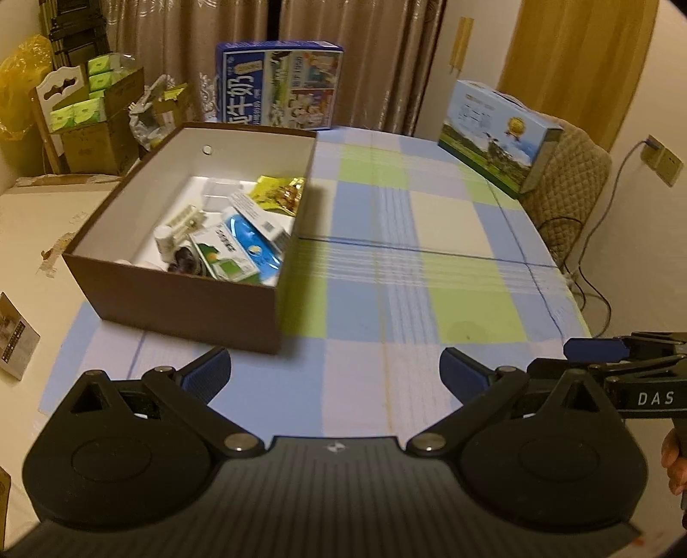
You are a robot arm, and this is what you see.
Would the quilted chair at (570,193) be farther from the viewpoint than the brown cardboard box at (172,296)? yes
distance from camera to the yellow snack packet at (279,193) in centimetres? 51.6 cm
Is it more than 17 cm from the camera to the small white bottle at (163,238)? yes
How far back from the lens is the checked tablecloth at (429,241) in centimetres? 51.6 cm
Depth reading at the spot at pixel (447,366) in centimetres? 12.2 cm
Give me the depth of the blue pack at (253,241). Report lengths in centimetres. 43.7 cm
